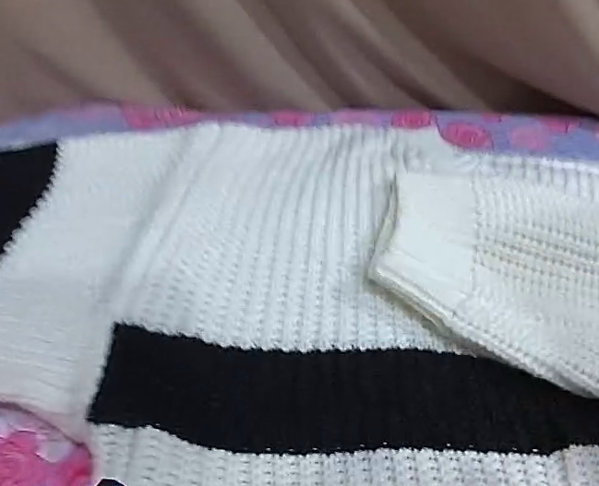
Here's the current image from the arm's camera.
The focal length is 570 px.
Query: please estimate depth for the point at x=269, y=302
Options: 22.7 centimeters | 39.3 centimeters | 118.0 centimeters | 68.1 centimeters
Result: 22.7 centimeters
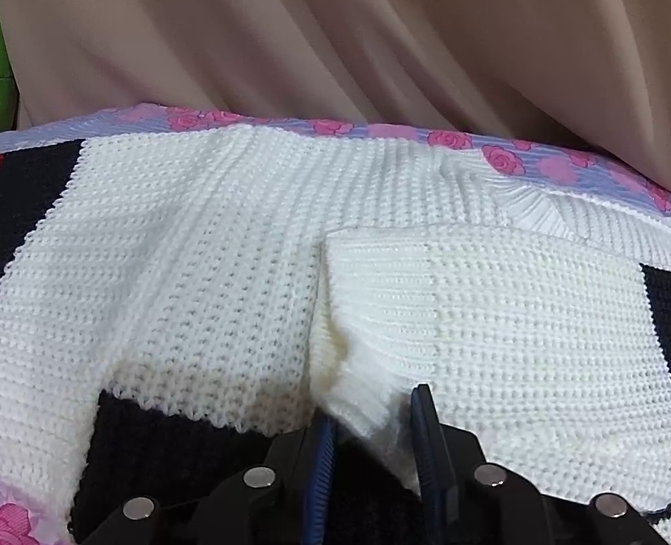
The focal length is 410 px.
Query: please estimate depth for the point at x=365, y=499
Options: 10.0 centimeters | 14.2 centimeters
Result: 10.0 centimeters
